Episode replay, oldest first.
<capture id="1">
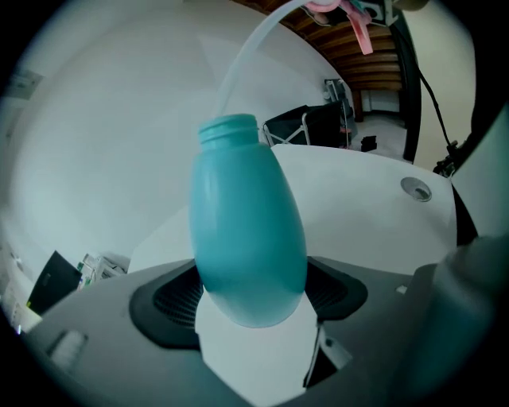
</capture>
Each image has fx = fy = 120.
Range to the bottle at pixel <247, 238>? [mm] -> Around 55 millimeters.
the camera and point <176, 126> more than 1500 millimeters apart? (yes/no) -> No.
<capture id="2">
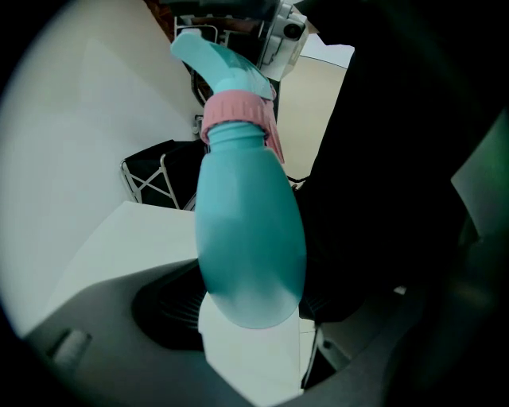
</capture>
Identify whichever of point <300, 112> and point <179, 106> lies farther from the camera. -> Point <179, 106>.
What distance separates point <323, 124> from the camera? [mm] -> Around 1090 millimeters.
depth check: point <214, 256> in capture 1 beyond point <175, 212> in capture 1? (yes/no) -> No.
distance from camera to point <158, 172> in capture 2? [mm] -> Around 747 millimeters.
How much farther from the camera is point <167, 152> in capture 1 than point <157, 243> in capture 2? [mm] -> 574 millimeters.
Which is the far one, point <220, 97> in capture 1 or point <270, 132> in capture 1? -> Point <270, 132> in capture 1.
